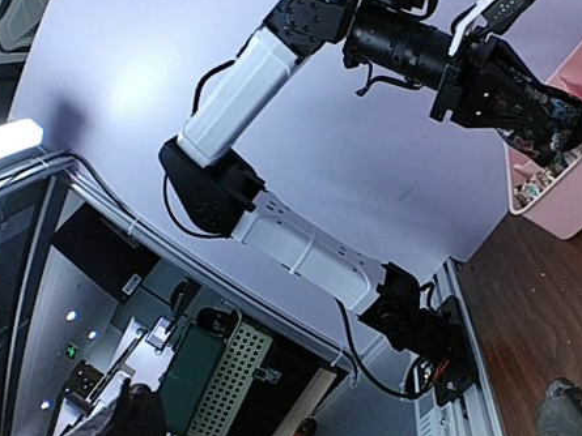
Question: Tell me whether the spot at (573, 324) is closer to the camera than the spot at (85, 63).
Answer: yes

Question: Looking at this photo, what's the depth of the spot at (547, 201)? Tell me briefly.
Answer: Maybe 42.8 cm.

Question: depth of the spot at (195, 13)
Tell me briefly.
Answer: 69.7 cm, roughly.

